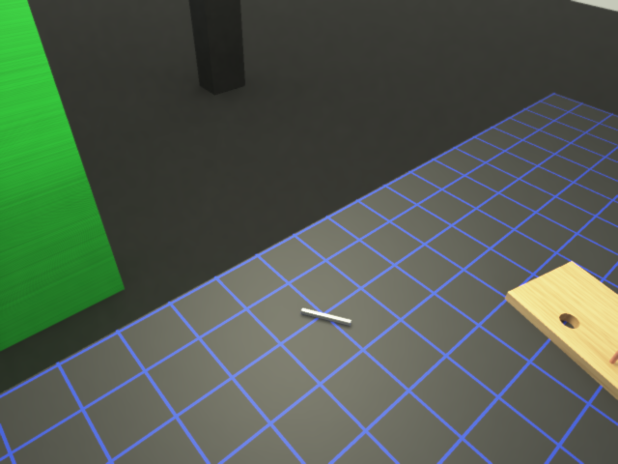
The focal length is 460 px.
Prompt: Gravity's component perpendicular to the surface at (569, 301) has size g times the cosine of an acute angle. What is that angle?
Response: ~0°

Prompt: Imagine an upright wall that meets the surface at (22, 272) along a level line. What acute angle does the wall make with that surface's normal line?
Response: ~90°

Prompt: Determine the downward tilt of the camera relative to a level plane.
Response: ~41°

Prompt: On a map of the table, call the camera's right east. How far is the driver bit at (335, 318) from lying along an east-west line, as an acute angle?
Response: ~16°

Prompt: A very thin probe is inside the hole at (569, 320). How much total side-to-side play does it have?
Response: ~2.0 cm

